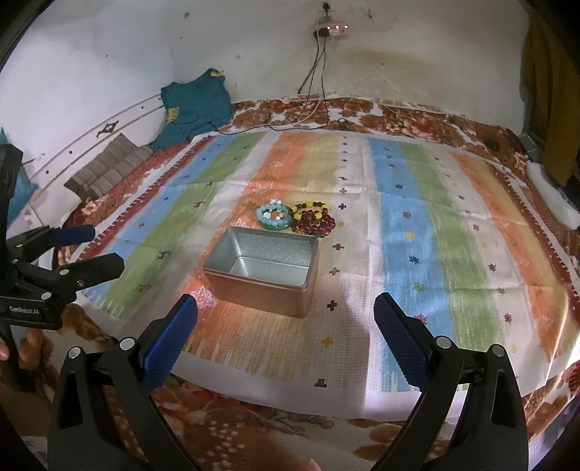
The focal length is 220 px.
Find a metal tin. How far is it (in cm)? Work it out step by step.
Pixel: (264, 270)
Edge pixels: (252, 307), (268, 230)
Span in the image = √((268 − 252)² + (307 − 230)²) = 79 px
Real span ≈ 11.3 cm
Distance = focal length × real span / span in the image = 220 × 11.3 / 79 = 31.5 cm
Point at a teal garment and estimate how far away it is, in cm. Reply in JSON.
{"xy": [198, 107], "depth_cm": 93.1}
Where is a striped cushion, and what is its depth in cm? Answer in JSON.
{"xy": [113, 177], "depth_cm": 64.4}
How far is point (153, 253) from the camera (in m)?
0.39
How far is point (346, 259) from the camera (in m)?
0.35
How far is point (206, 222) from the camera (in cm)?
44.3
